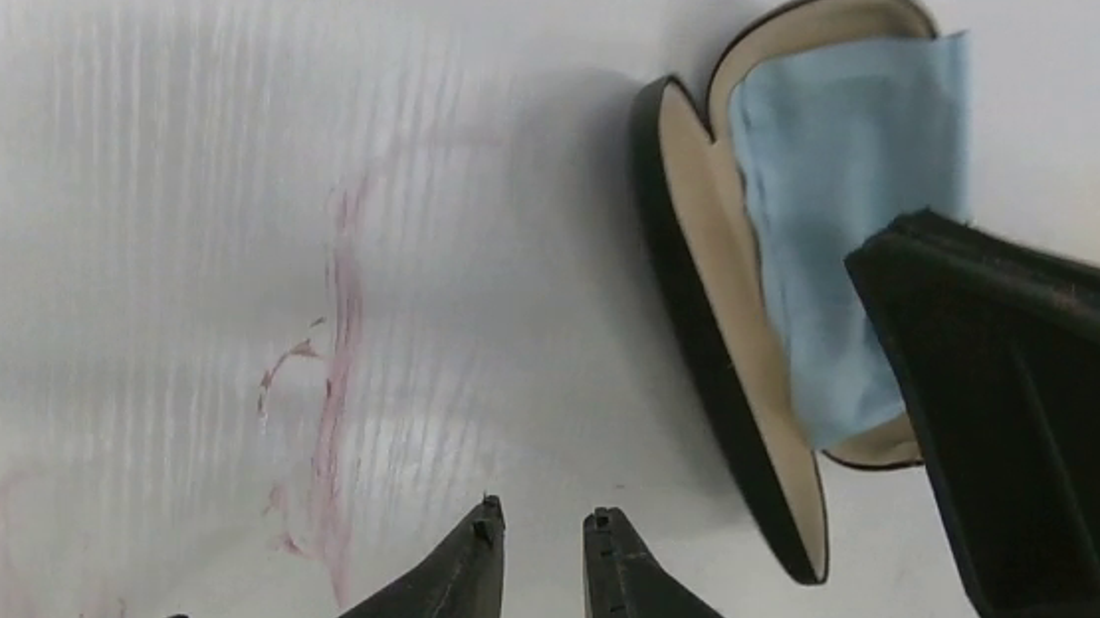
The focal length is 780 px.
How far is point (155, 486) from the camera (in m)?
0.180
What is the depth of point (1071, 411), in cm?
13.9
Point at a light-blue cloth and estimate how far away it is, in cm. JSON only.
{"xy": [847, 131], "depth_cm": 21.8}
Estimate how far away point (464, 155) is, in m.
0.191
